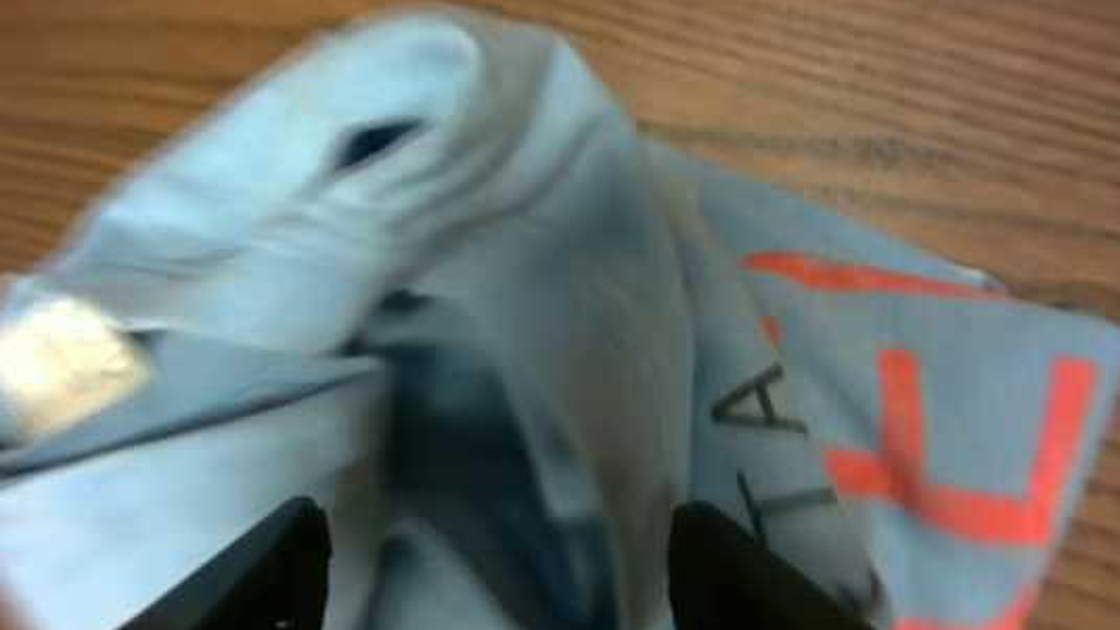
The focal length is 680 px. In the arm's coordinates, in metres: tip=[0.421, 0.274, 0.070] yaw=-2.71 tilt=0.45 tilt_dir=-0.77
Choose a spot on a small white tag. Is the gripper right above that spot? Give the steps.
Small white tag: at (68, 365)
Spot straight below the gripper: (549, 423)
Offset right in the image ≈ -0.097 m
Offset up in the image ≈ 0.017 m
Image right, in the arm's axes = (cos(yaw), sin(yaw)) = (cos(-2.71), sin(-2.71)) = (-0.908, -0.418)
Image up, in the arm's axes = (-sin(yaw), cos(yaw)) = (0.418, -0.908)
Move = offset right × image right + offset up × image up = -0.097 × (-0.908, -0.418) + 0.017 × (0.418, -0.908) = (0.095, 0.025) m
Goal = tip + move = (0.421, 0.274) + (0.095, 0.025) = (0.516, 0.299) m
Length of the move = √(0.095² + 0.025²) = 0.098 m
Lined up (within 0.02 m)? 0.098 ≥ 0.02, so no
